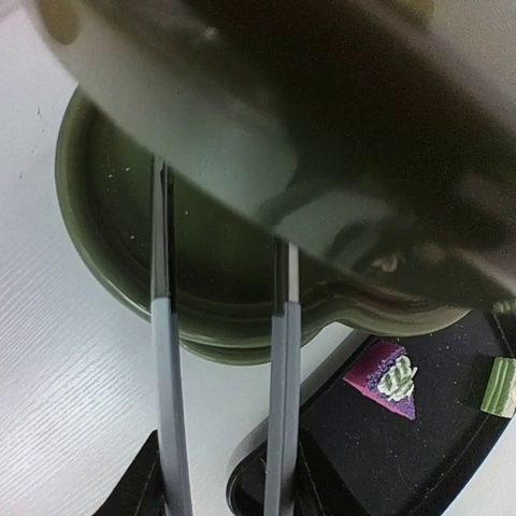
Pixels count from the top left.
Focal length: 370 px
As the camera sees it, on which side, right or left, is the purple wedge cake @ (386, 376) free to be touched without a sideways swipe also catching the green cake @ (504, 385)? left
Which is horizontally closer to the image's right edge, the purple wedge cake @ (386, 376) or the green cake @ (504, 385)? the green cake
